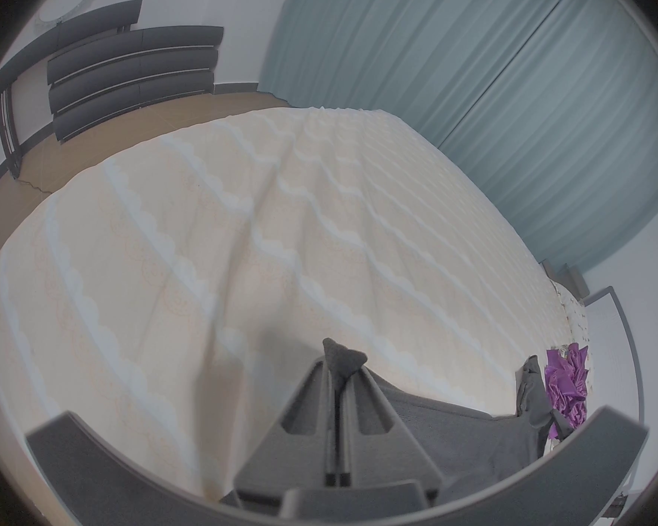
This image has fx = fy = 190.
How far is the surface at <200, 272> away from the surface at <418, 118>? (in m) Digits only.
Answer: 1.495
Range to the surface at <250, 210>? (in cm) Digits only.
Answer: 17.1
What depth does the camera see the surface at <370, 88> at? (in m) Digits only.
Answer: 1.048
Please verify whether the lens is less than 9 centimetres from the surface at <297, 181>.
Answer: No
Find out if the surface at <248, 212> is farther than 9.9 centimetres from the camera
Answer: Yes
